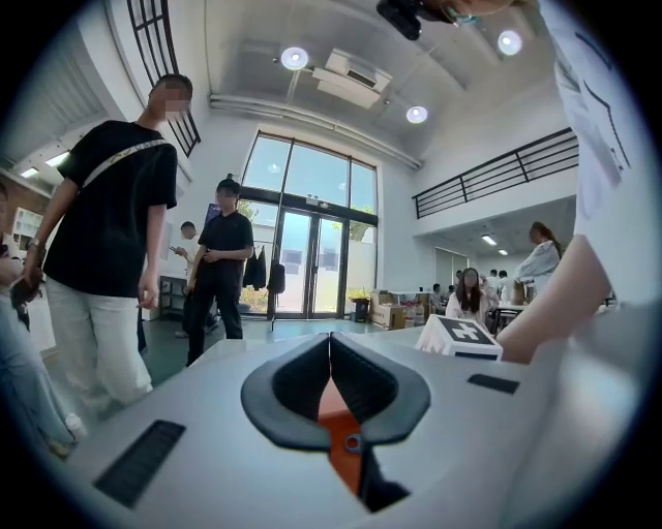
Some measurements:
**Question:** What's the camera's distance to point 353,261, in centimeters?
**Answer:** About 365.4 cm.

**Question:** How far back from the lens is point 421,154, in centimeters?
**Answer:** About 384.3 cm.

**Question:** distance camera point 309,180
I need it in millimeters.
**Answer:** About 3443 mm.

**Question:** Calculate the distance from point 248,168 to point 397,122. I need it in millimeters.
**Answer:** About 4354 mm.

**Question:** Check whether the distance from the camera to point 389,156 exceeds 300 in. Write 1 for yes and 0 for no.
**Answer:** 0

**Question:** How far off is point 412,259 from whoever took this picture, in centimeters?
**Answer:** About 403.6 cm.

